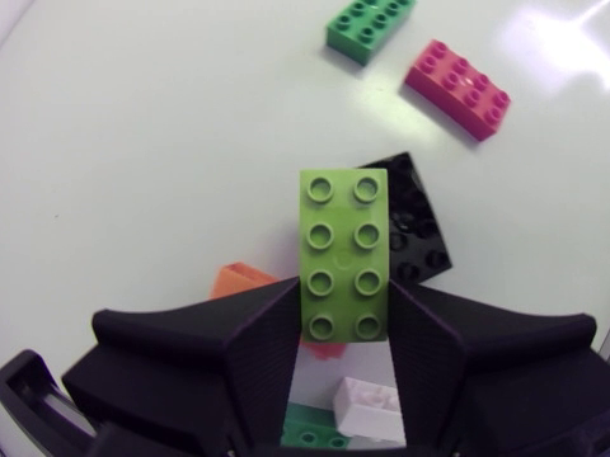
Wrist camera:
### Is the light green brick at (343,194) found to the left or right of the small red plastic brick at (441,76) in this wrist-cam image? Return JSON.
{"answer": "left"}

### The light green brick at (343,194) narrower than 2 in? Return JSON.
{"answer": true}

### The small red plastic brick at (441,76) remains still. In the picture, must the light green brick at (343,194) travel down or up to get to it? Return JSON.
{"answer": "up"}

